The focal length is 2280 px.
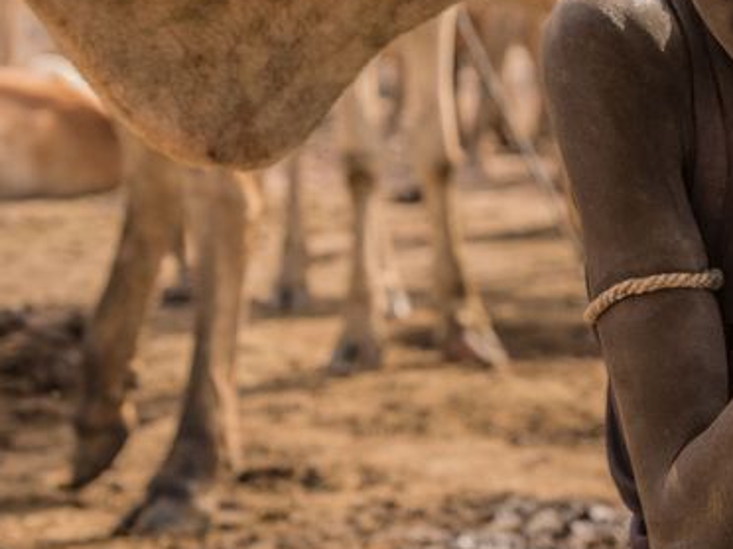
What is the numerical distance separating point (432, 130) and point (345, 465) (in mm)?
2479

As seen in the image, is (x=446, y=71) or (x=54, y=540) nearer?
(x=54, y=540)

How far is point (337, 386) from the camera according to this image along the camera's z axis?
25.2ft

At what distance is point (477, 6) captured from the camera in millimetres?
12681

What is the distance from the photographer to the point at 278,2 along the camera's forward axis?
1.71 m

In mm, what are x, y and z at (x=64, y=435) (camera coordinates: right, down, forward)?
(-918, 491, 6959)

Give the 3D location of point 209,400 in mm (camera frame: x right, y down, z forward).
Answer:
(-415, 334, 6062)

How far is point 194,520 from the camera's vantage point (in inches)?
226

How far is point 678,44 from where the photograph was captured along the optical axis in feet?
8.11

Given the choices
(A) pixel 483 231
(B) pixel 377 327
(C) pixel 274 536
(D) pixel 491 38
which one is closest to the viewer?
(C) pixel 274 536

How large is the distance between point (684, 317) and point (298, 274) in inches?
287

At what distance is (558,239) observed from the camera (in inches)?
453

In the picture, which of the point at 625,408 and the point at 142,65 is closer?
the point at 142,65

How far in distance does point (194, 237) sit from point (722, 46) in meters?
3.79

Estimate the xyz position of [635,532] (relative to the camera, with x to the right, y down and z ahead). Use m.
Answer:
(0.31, 0.30, 2.65)

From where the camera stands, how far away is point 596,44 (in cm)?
244

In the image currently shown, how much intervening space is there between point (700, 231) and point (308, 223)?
396 inches

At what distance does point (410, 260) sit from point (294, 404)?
11.9ft

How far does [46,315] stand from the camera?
809cm

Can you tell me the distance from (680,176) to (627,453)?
34 cm

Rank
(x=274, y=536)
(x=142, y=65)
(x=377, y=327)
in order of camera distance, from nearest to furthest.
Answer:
1. (x=142, y=65)
2. (x=274, y=536)
3. (x=377, y=327)

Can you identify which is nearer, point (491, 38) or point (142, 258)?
point (142, 258)

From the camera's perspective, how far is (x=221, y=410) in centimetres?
610
